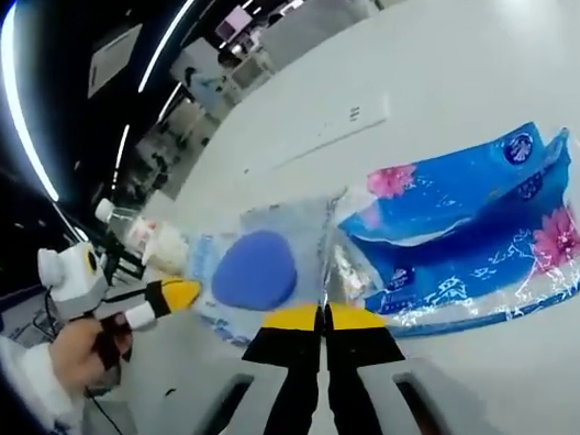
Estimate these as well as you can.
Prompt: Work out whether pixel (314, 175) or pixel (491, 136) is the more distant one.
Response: pixel (314, 175)

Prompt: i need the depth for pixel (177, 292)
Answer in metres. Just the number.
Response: 0.220

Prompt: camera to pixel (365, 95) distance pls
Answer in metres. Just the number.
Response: 0.245

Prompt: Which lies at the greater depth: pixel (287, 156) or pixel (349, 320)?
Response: pixel (287, 156)

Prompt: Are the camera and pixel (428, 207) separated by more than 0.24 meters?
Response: no

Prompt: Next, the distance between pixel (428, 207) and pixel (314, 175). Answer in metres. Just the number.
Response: 0.139

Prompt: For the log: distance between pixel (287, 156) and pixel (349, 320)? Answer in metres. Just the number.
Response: 0.241

